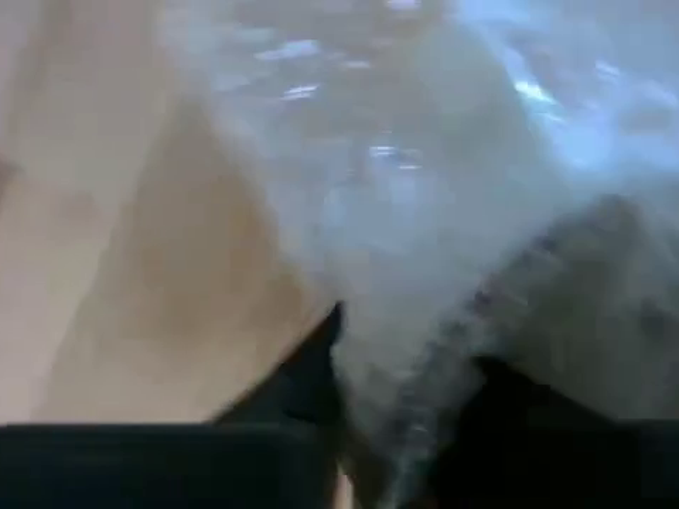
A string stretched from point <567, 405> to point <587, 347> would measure 5.5 cm.
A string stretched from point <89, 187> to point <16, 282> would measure 3.3 cm.
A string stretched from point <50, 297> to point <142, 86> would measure 6.2 cm.
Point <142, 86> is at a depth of 12.0 cm.
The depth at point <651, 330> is 11.4 cm.
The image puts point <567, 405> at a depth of 6.2 cm.
